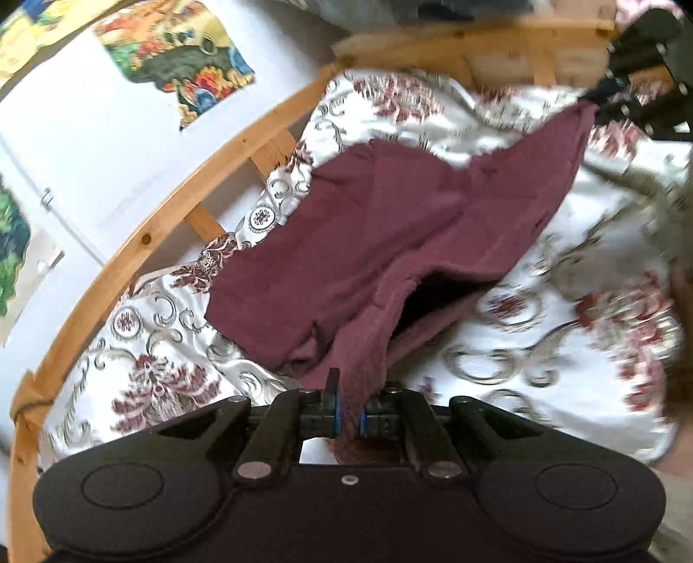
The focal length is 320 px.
What's the camera depth reading for pixel (596, 403)? Reply in plain English.

From where the picture was taken, pixel (596, 403) is about 8 inches away.

Of pixel (561, 325) and pixel (271, 430), which is a longer way from the camera? Reply in plain English.

Of pixel (561, 325) and pixel (271, 430), the one with the larger depth is pixel (561, 325).

Let me check the distance from pixel (182, 269) to pixel (271, 430). Reply in plain English.

The actual distance between pixel (182, 269) and pixel (271, 430) is close to 22 inches.

In this picture, how far from the camera is pixel (177, 367)? Reply in plain English.

From the viewpoint of this photo, pixel (177, 367) is 16 inches away.

i need the depth for pixel (308, 78)
Reply in plain English.

By my estimate, pixel (308, 78) is 28 inches from the camera.

